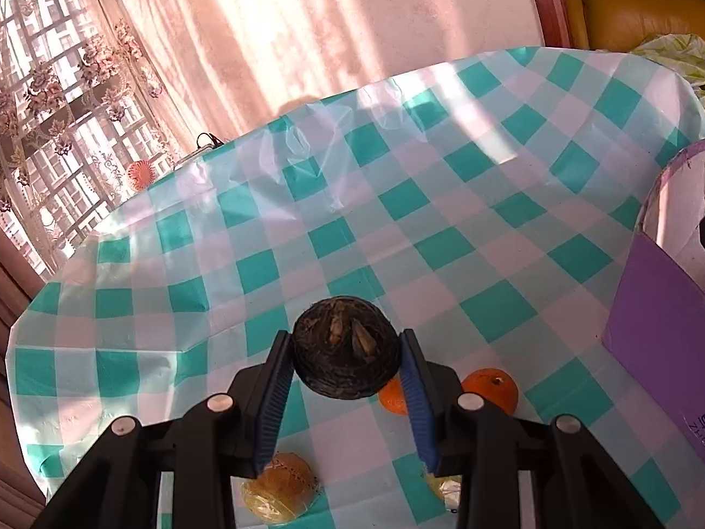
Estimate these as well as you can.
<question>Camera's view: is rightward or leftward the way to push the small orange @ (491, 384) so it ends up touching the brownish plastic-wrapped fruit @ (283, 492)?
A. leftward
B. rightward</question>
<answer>A</answer>
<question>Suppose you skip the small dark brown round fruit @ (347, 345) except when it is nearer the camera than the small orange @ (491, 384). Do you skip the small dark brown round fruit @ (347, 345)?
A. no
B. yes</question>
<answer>A</answer>
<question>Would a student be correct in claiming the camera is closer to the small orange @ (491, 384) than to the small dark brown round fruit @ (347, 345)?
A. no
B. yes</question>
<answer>A</answer>
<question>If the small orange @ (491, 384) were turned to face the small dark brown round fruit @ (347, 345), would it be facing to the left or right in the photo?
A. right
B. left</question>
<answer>B</answer>
